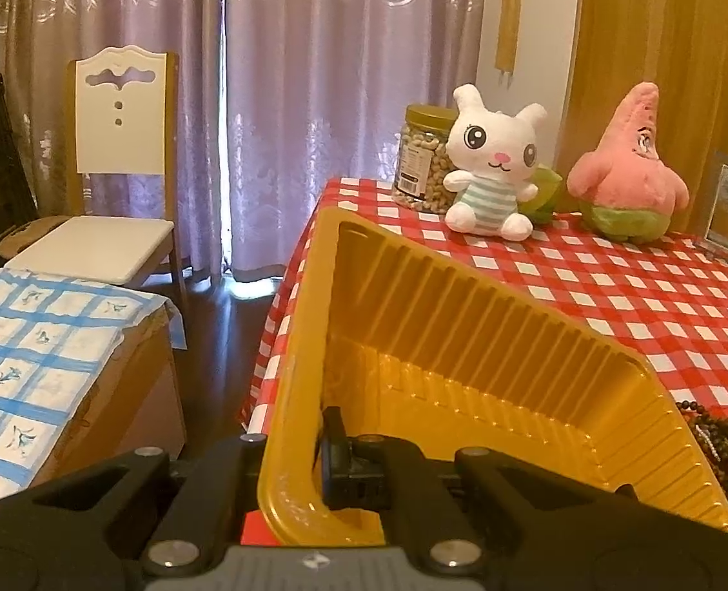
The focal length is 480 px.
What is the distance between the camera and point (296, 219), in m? ~1.670 meters
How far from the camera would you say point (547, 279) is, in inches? ~21.2 inches
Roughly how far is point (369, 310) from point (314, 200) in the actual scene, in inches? ~55.1 inches
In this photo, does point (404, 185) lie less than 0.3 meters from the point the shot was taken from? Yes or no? no
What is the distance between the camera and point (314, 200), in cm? ~162.5 centimeters
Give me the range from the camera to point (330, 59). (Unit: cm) ~139.6 centimeters
